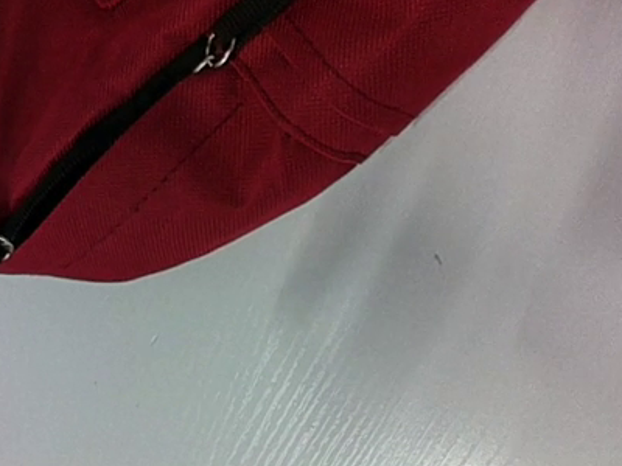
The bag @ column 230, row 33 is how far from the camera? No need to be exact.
123 mm
